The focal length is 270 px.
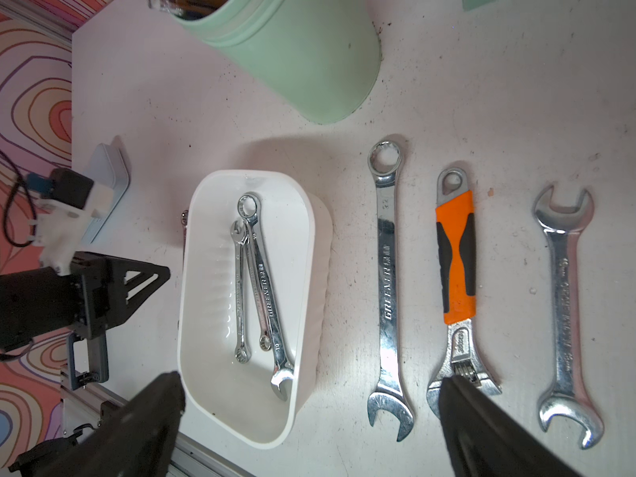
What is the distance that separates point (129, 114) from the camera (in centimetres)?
48.4

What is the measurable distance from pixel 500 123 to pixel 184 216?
0.404 meters

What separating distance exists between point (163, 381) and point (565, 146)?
0.281m

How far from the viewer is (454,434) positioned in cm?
8.6

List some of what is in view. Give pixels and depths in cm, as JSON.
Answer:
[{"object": "storage box", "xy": [206, 372], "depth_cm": 32.4}]

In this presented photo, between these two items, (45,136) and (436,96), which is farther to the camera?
(45,136)

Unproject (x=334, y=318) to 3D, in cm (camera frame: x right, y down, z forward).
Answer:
(1.8, 8.1, 28.9)

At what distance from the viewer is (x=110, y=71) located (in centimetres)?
52.0

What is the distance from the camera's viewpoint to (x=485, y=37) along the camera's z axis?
22.3cm

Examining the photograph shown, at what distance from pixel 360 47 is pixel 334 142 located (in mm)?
86

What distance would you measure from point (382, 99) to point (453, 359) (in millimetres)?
233

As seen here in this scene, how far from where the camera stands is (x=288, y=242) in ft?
1.037

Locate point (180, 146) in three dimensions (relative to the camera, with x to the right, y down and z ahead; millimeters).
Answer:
(-213, -132, 414)

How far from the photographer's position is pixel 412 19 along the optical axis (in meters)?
0.251

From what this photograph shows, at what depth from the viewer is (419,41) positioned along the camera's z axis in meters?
0.248

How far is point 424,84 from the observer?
24.6cm

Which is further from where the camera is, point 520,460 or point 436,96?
point 436,96
